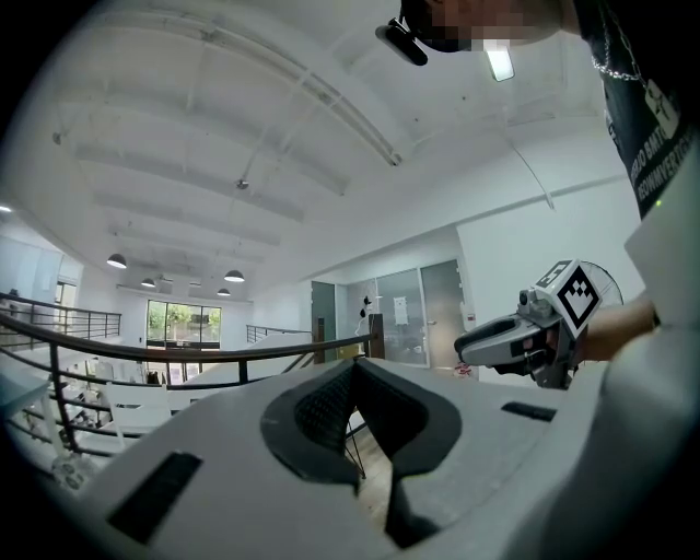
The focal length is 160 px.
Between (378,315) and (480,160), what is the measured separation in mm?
2464

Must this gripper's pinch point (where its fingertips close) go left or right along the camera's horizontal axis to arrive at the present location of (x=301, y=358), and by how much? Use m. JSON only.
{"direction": "left", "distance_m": 0.917}

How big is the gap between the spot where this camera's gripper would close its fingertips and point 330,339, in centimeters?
513.1

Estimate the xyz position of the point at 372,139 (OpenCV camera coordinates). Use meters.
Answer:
(0.295, -1.945, 1.892)

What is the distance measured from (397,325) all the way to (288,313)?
10.110 ft

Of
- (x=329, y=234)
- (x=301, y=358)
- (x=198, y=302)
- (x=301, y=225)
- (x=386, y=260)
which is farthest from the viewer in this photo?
(x=198, y=302)

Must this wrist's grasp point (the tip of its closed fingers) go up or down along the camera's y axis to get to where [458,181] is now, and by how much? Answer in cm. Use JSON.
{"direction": "up", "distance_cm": 125.1}

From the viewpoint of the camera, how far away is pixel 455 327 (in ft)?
10.785

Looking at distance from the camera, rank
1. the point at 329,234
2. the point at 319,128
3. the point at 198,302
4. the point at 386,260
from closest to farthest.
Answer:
the point at 319,128
the point at 329,234
the point at 386,260
the point at 198,302

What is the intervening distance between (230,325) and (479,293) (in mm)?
8266

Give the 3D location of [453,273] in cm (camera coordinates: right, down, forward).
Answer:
(235.6, -12.9, 348.3)

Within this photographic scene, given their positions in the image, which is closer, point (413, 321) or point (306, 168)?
point (306, 168)

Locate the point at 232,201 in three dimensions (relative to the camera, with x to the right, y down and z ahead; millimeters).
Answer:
(-2636, -1733, 3039)

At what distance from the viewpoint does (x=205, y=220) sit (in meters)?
3.543

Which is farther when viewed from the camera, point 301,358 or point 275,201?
point 275,201

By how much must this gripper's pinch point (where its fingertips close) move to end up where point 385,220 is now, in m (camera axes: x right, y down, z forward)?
(0.503, -0.934, 2.252)

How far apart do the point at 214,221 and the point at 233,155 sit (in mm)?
2457

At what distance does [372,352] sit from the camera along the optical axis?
216.0 cm

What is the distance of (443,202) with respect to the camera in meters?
1.763

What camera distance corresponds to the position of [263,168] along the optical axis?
2.530 metres

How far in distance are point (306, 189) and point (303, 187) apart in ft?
0.290

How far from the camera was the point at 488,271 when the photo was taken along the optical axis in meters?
1.414

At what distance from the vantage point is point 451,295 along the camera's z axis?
11.331 ft

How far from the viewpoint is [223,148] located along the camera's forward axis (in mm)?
1916

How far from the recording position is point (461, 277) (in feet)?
10.985

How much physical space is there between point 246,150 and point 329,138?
141.9cm

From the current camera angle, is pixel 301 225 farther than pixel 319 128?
Yes
